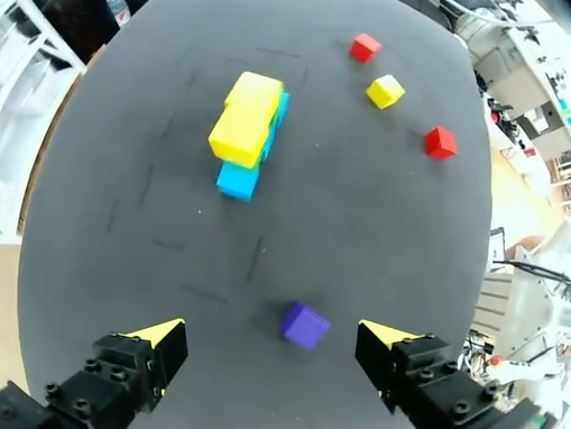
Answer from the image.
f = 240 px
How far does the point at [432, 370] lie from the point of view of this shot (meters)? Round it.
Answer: 0.05 m
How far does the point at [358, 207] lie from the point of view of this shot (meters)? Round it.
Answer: 0.24 m
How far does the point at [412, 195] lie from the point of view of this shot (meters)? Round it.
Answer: 0.25 m
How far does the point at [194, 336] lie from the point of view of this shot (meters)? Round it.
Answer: 0.20 m
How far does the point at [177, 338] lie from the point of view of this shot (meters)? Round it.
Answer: 0.09 m
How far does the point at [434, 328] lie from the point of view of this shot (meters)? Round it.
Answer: 0.23 m
